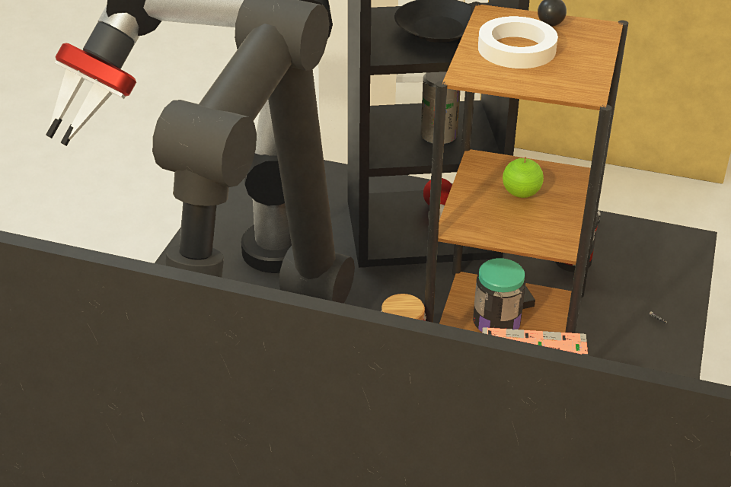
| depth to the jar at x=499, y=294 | 1.91 m |
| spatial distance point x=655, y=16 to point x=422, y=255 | 1.79 m |
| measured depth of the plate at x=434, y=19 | 1.99 m |
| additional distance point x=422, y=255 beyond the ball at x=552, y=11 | 0.43 m |
